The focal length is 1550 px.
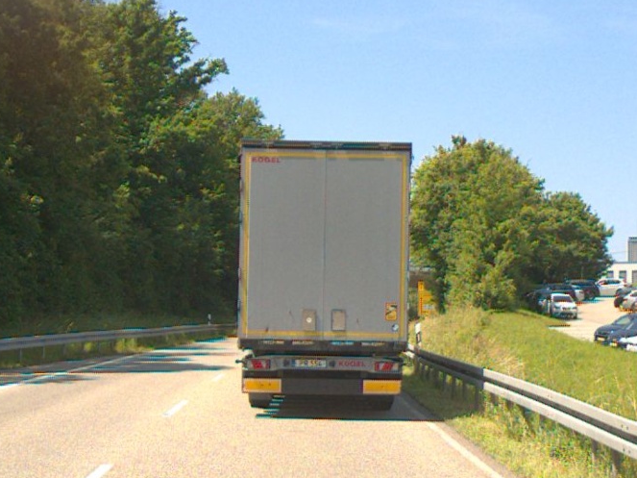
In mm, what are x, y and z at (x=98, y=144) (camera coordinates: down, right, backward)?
(-4461, -10926, -77166)

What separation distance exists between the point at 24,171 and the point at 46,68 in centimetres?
411

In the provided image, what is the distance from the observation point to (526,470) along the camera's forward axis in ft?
51.0

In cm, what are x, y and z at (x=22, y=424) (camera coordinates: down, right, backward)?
(241, -404, -2104)

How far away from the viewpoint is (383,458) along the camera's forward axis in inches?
671

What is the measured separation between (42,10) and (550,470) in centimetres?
5337

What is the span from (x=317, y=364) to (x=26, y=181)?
1602 inches

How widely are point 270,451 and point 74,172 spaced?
46020 millimetres

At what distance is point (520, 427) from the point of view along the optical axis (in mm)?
19825

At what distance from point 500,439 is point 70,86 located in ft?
200

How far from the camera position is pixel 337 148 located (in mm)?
22509

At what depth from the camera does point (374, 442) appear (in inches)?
754

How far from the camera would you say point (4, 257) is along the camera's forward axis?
51664 millimetres

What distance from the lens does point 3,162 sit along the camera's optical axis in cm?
5219

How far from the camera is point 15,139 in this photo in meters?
61.5

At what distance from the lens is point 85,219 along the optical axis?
68028mm

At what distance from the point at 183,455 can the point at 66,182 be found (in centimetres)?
4705

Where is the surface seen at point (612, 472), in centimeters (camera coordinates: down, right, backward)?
(205, 270, -1421)
